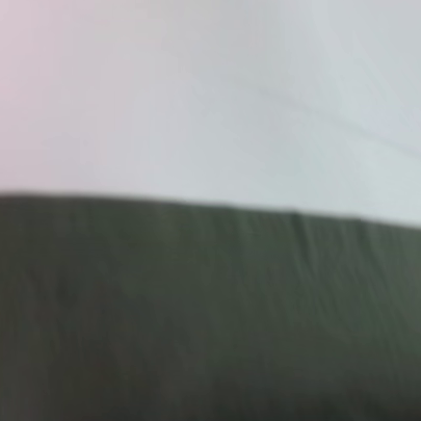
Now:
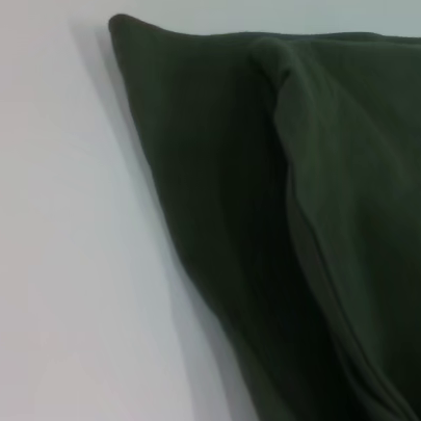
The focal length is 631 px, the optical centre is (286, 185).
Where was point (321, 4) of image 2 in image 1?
[108, 141]
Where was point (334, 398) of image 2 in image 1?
out of view
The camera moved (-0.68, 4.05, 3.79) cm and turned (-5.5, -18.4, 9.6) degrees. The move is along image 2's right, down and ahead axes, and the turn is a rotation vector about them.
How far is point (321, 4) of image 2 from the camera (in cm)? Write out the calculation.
Match in image 1: (108, 141)
Lens distortion: small
Corrected for the turn = (108, 141) rotated by (5.5, 18.4, -9.6) degrees = (304, 95)
Shift in y = 95 − 4 = 91 px
Pixels from centre = 95 − 185 = -90 px
Depth = (focal length × move down − pixels from centre × move ahead) / shift = (631 × 4.05 − (-90) × 3.79) / 91 = (2555.55 − (-341.1)) / 91 = 2896.65 / 91 = 31.8 cm
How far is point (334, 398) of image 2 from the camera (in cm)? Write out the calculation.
Match in image 1: out of view, so can't triangulate
Estimated depth ≈ 21.4 cm
